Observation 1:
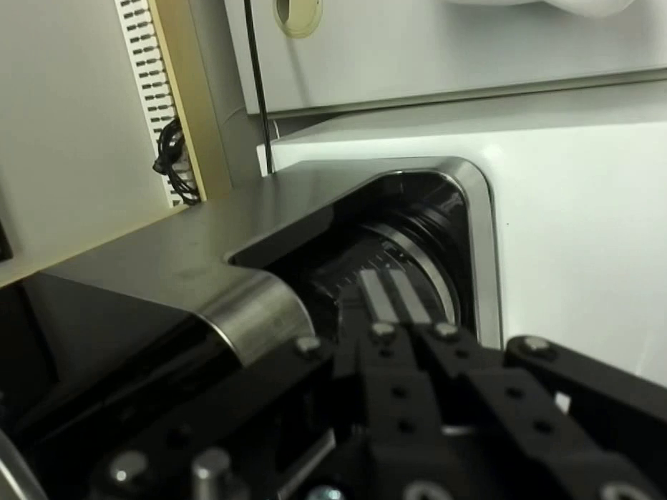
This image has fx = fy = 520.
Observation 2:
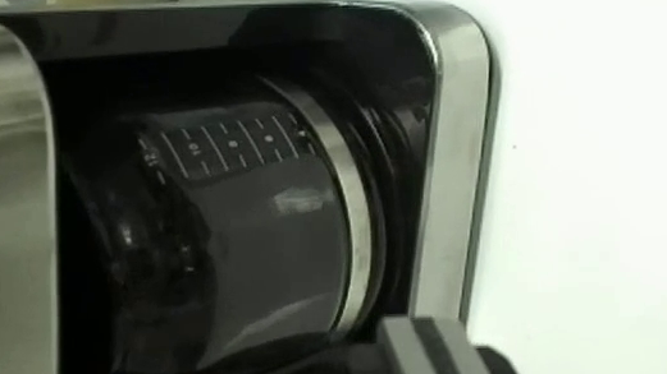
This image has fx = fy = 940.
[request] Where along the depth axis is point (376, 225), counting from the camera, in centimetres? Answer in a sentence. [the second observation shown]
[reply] The depth is 39.7cm.
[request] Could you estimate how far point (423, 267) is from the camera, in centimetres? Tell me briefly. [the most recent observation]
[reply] Maybe 41.5cm.
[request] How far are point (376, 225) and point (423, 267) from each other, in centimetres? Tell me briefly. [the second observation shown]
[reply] 3.4cm or so.
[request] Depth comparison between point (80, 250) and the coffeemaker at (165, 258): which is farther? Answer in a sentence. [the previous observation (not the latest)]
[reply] Point (80, 250) sits farther back.
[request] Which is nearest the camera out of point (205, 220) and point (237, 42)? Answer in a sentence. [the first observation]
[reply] I'd say point (205, 220).
